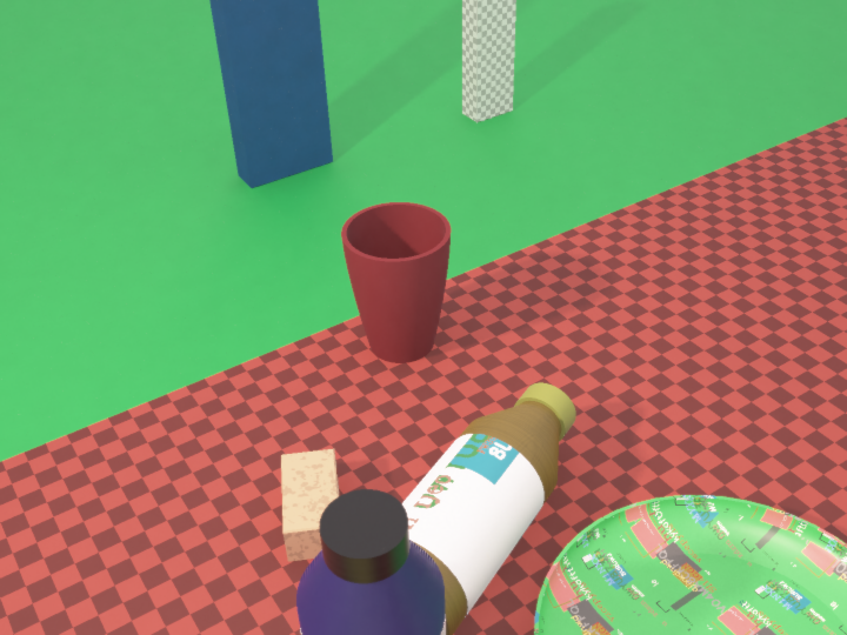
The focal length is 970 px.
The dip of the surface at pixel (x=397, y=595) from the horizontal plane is 61 deg.
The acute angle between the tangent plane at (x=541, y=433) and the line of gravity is 48 deg.
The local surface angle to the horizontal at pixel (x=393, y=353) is 79 deg.
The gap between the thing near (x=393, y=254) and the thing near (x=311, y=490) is 90 millimeters.
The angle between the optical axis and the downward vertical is 52 deg.
